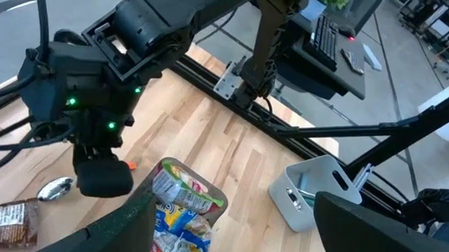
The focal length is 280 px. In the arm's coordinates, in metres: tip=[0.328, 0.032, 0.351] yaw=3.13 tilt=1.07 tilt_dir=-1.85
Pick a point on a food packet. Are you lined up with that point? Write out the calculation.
Food packet: at (0, 226)
Spot straight below the gripper: below the picture
Offset right in the picture ≈ -0.157 m
Offset up in the picture ≈ 0.094 m
Picture right, in the arm's axes = (cos(yaw), sin(yaw)) = (cos(3.13), sin(3.13)) = (-1.000, 0.012)
Picture up, in the arm's axes = (-sin(yaw), cos(yaw)) = (-0.012, -1.000)
Move = offset right × picture right + offset up × picture up = -0.157 × (-1.000, 0.012) + 0.094 × (-0.012, -1.000) = (0.156, -0.096) m
New position = tip + move = (0.328, 0.032) + (0.156, -0.096) = (0.484, -0.064) m
Distance to move = √(0.156² + (-0.096)²) = 0.183 m
Lined up (within 0.02 m)? 0.183 ≥ 0.02, so no
